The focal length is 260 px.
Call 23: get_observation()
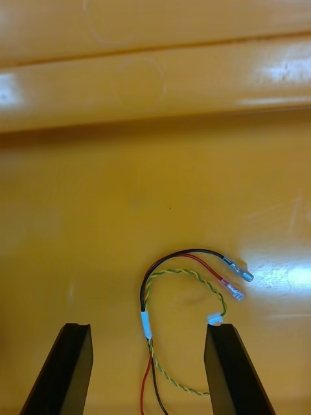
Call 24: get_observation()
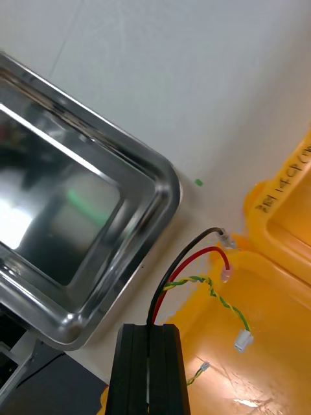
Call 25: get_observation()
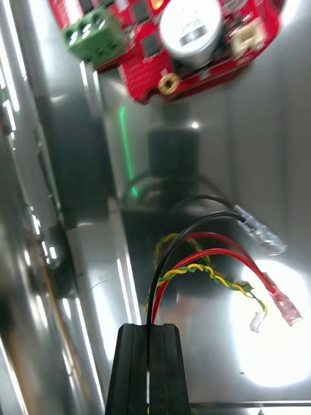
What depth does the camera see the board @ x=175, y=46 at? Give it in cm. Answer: 6.8 centimeters
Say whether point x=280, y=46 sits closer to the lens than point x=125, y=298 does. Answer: Yes
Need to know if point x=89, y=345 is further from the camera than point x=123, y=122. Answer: Yes
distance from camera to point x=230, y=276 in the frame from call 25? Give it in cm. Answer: 11.1 centimeters
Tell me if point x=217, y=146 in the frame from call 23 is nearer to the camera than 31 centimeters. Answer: Yes
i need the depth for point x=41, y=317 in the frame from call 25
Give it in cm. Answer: 10.9 centimeters
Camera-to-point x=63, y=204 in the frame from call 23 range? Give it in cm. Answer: 14.6 centimeters
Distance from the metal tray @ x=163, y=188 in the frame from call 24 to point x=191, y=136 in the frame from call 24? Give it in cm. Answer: 5.8 centimeters
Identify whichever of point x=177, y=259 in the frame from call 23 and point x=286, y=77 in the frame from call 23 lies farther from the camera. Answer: Point x=177, y=259 in the frame from call 23
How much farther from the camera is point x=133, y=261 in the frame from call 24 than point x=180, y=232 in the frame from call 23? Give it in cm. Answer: 10.6 centimeters
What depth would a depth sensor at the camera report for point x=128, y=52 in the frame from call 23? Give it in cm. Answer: 11.6 centimeters
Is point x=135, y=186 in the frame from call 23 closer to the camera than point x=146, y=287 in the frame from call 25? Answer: No
